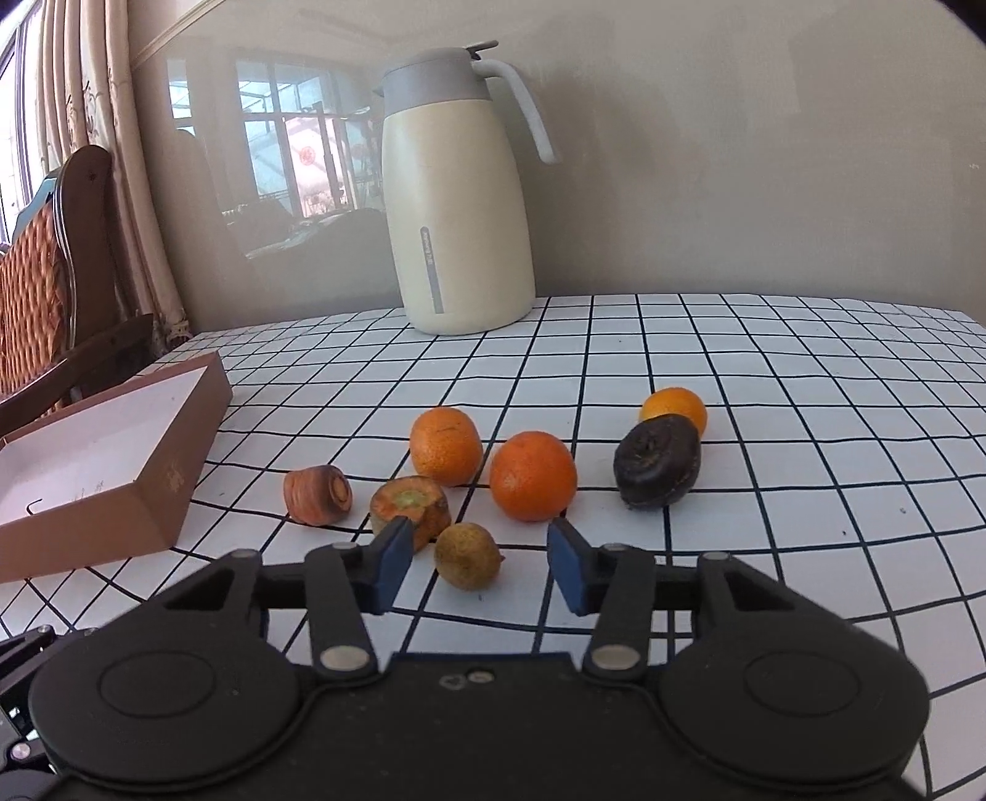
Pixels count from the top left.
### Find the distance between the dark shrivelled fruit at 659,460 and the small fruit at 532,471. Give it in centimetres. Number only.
5.3

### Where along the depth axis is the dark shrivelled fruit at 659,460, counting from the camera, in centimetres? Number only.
17.8

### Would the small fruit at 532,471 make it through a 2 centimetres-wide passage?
No.

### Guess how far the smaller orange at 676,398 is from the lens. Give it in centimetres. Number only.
21.4

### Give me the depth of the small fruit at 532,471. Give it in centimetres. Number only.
18.7

